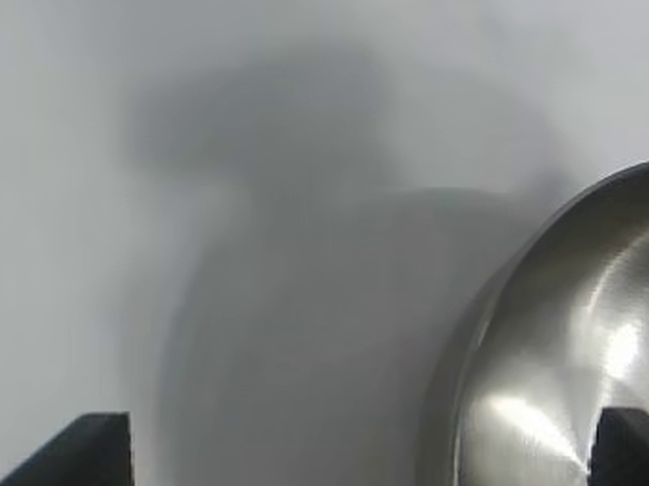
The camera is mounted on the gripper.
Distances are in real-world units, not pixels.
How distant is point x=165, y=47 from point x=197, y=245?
6.4cm
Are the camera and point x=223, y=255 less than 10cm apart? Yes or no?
no
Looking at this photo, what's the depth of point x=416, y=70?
33.7cm
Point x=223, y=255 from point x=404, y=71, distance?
9.3cm
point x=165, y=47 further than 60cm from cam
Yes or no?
no
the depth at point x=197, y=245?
30.4cm
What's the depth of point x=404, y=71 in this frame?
33.5cm
